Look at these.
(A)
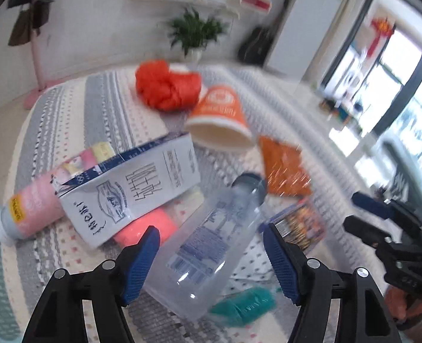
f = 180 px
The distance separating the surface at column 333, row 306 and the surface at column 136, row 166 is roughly 28.1 cm.
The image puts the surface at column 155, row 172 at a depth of 15.1 cm.
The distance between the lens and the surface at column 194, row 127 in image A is 23.3 cm.
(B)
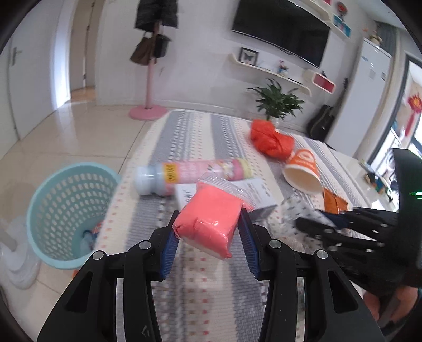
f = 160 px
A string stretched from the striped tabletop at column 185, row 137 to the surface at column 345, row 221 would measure 34.3 cm.
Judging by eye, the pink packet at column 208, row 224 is 9.7 cm from the camera.
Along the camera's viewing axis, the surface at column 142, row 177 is 19.7 cm out.
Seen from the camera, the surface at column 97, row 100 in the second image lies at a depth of 138.6 cm.
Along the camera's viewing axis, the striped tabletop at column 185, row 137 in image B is 36.4 cm out.
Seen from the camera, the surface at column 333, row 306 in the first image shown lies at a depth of 14.7 cm.
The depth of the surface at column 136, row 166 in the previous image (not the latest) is 13.7 cm.
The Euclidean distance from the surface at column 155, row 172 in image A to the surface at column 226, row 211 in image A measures 6.7 cm.
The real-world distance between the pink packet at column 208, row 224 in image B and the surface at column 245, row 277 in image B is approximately 11.9 cm.
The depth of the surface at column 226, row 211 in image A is 14.1 cm.
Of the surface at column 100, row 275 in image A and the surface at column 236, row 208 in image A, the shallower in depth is the surface at column 100, row 275 in image A.
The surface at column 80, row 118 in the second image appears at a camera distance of 116.1 cm.
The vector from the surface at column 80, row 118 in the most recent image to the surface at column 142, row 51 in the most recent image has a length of 89.9 cm.
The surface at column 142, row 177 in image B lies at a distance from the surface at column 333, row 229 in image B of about 23.2 cm.
